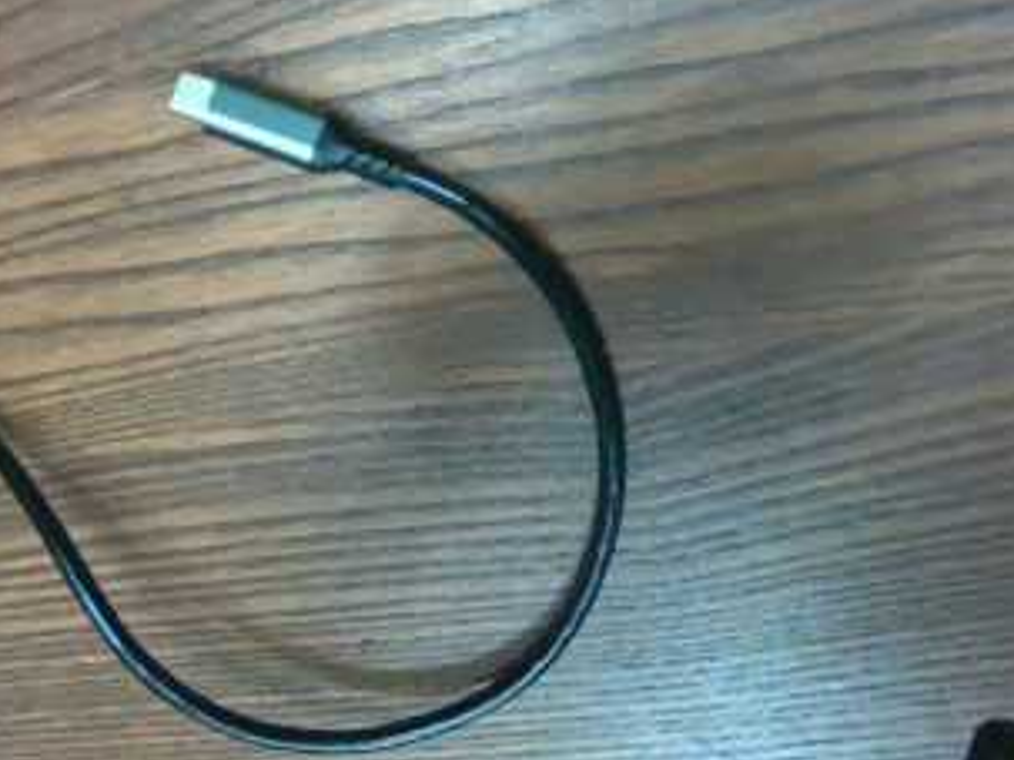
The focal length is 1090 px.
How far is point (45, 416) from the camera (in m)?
0.228
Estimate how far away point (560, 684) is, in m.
0.221
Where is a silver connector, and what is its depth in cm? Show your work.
Position in the image: (259, 122)
Endpoints: (174, 91), (319, 143)
Apparent size = √((319 - 174)² + (143 - 91)²) = 154 px
Real size ≈ 2.9 cm
Depth = focal length × real size / apparent size = 1090 × 2.9 / 154 = 20.5 cm
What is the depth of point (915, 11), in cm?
17.2
